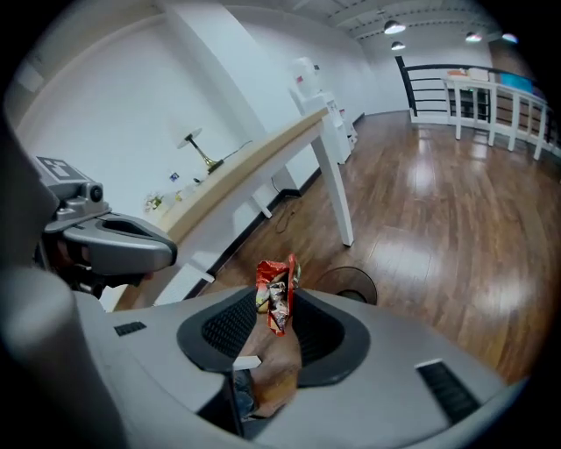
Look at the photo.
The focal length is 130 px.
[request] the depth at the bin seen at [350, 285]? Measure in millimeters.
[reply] Approx. 631mm
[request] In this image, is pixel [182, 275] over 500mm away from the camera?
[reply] Yep
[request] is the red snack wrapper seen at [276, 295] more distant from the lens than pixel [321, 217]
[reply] Nope
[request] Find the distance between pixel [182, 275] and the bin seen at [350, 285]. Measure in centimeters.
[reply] Approx. 138.4cm
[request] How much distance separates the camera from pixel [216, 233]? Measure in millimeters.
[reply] Approx. 1223mm
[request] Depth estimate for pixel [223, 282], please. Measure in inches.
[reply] Approx. 45.0in
